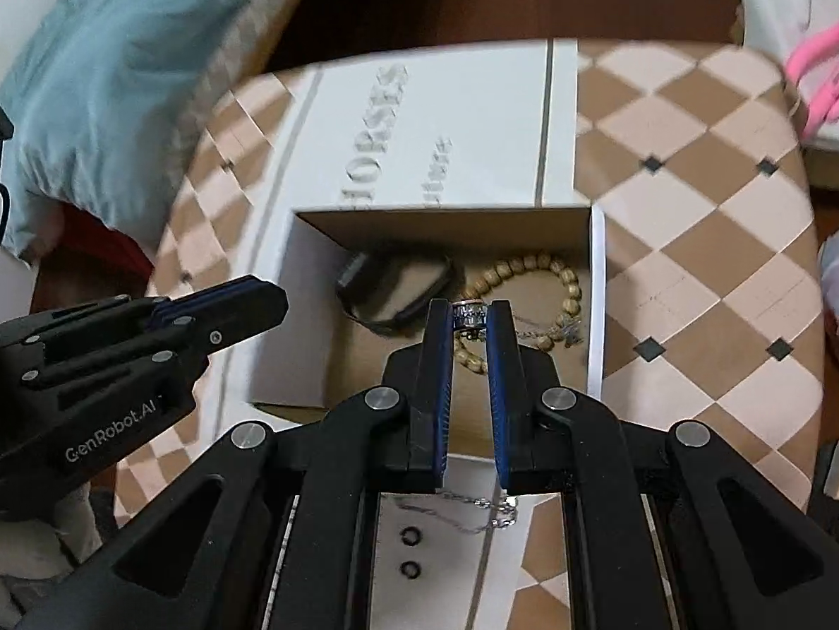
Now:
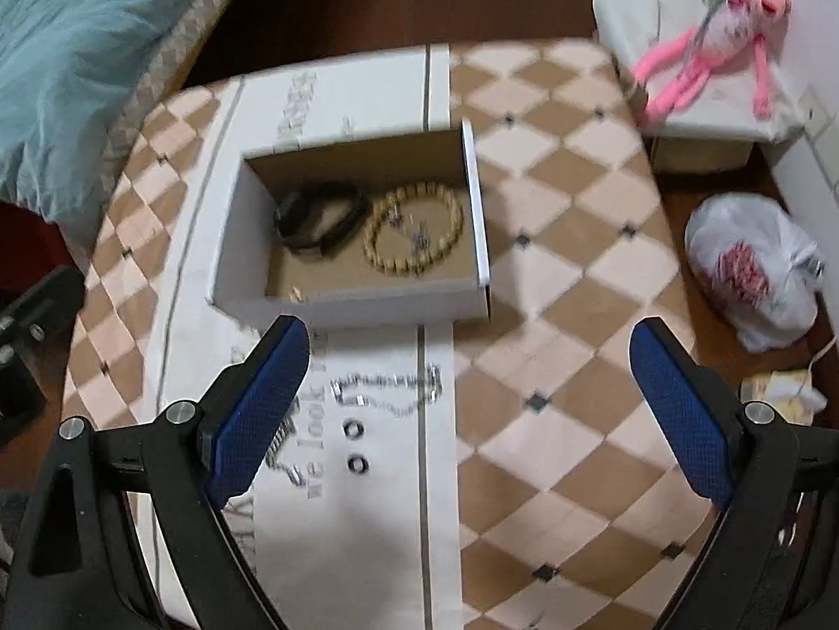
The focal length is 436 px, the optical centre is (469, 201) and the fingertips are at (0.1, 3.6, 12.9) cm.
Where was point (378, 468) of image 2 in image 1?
[432, 577]
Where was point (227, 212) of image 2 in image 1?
[277, 272]
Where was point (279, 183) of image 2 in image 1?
[346, 236]
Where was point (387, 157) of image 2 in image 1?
[487, 226]
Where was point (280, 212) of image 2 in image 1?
[343, 279]
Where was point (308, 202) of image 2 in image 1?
[382, 264]
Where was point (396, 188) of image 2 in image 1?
[497, 261]
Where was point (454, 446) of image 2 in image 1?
[518, 574]
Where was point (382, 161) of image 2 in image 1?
[480, 229]
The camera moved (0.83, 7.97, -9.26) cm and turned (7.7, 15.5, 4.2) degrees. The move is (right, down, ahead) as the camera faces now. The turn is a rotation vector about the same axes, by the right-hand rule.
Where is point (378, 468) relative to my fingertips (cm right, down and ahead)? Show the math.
Same point in image 1: (432, 577)
Lens distortion: too large to triangulate
Depth by eye ≈ 24.2 cm
Right of the camera ≈ -6.0 cm
Down from the camera ≈ 17.4 cm
From the fingertips = (right, down, depth) - fingertips = (-6.0, 17.4, 24.2) - (0.1, 3.6, 12.9) = (-6.1, 13.8, 11.3) cm
If I closed now, would that point be between the fingertips? no
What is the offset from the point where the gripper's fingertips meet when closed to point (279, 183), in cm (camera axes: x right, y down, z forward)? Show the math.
Same point in image 1: (346, 236)
Lens distortion: small
Without the rotation = (346, 236) rotated by (-7.7, -15.5, -4.2) degrees = (205, 320)
Shift in y = 320 - 183 = 137 px
Pixels from centre = 320 - 201 = 119 px
Depth = (focal length × move down - pixels from centre × move ahead) / shift = (436 × 7.97 - 119 × (-9.26)) / 137 = (3474.92 - (-1101.94)) / 137 = 4576.86 / 137 = 33.4 cm
Right of the camera ≈ -15.6 cm
Down from the camera ≈ -1.5 cm
From the fingertips = (right, down, depth) - fingertips = (-15.6, -1.5, 33.4) - (0.1, 3.6, 12.9) = (-15.7, -5.1, 20.5) cm
If I closed now, would that point be between the fingertips? no
